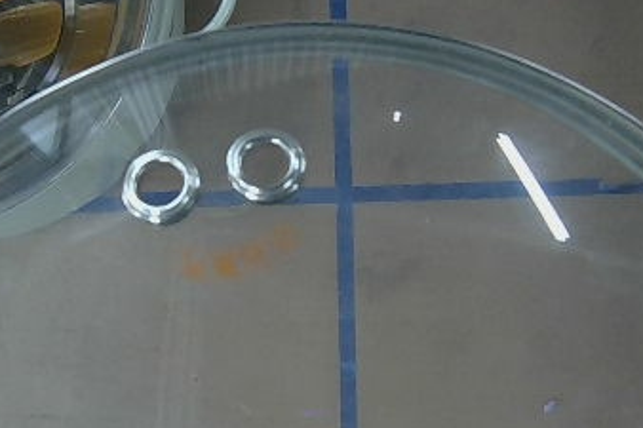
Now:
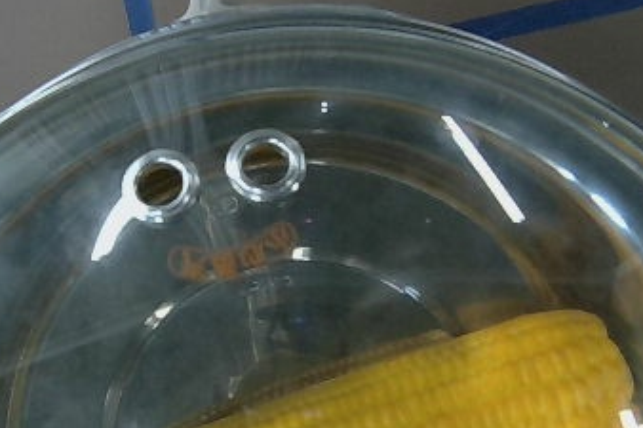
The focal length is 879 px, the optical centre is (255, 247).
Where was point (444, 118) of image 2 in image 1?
out of view
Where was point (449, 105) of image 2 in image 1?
out of view
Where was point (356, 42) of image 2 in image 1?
out of view
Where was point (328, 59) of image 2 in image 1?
out of view
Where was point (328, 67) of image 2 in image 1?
out of view
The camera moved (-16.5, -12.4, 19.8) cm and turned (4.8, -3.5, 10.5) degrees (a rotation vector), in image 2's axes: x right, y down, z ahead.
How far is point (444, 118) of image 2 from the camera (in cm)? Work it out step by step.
Same point in image 1: out of view, so can't triangulate
Depth by eye ≈ 22.7 cm
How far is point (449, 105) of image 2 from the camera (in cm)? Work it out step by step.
Same point in image 1: out of view, so can't triangulate
Depth by eye ≈ 22.2 cm
